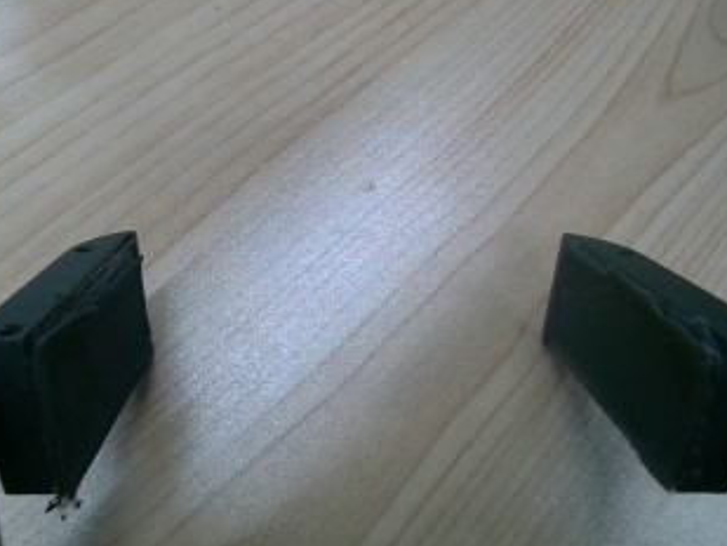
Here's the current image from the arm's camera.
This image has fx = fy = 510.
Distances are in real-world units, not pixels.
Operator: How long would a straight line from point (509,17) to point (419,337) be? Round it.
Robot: around 0.10 metres
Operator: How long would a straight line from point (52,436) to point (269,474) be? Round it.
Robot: around 0.04 metres
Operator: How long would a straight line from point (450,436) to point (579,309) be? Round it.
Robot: around 0.03 metres
